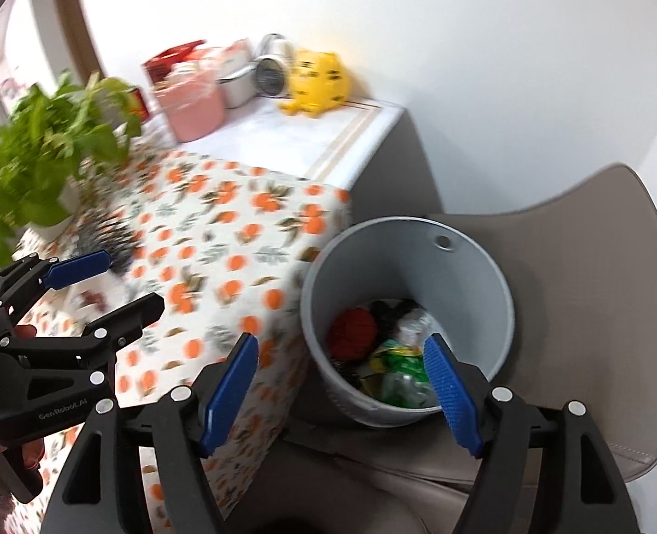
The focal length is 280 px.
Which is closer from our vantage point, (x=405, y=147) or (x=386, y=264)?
(x=386, y=264)

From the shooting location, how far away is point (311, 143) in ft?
1.385

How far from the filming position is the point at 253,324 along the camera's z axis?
266 mm

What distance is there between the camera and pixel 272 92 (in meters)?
0.527

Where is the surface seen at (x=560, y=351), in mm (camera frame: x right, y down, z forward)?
(270, 100, 238)

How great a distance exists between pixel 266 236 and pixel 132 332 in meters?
0.220

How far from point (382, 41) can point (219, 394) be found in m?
0.566

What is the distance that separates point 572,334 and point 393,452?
10.85 inches

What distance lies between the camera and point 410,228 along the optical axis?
1.130ft

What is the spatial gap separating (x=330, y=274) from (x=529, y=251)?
0.311 meters

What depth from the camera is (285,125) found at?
0.463 metres

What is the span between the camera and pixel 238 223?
33.8cm

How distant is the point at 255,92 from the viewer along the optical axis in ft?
1.795

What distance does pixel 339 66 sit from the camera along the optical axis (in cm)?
41.9

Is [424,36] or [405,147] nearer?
[424,36]

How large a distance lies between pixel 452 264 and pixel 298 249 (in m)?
0.208

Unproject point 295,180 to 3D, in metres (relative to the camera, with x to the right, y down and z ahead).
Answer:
(-0.046, -0.118, 0.372)

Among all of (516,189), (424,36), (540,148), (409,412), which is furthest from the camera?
(516,189)

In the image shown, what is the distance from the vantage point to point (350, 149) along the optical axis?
406 mm

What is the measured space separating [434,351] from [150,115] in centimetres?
87.0

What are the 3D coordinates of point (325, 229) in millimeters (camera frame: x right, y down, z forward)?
(-4, -44, 328)

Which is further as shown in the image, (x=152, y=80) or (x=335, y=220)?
(x=152, y=80)

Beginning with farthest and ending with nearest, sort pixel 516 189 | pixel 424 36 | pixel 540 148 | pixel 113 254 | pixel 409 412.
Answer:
1. pixel 516 189
2. pixel 540 148
3. pixel 424 36
4. pixel 113 254
5. pixel 409 412
